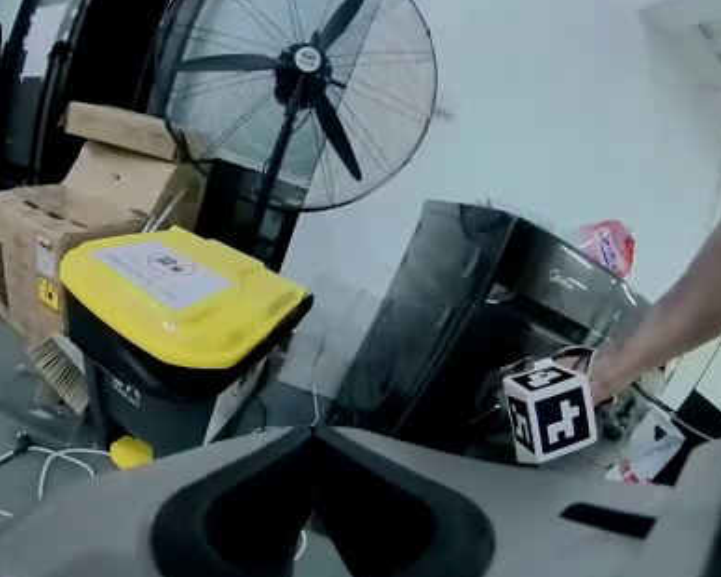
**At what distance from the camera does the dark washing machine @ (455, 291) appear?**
47.0 cm

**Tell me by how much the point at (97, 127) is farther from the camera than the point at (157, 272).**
27.6 cm

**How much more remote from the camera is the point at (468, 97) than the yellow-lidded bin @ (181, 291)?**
58.6 cm

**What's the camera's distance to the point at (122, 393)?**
40.3 cm

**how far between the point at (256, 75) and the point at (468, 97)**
78.1 cm

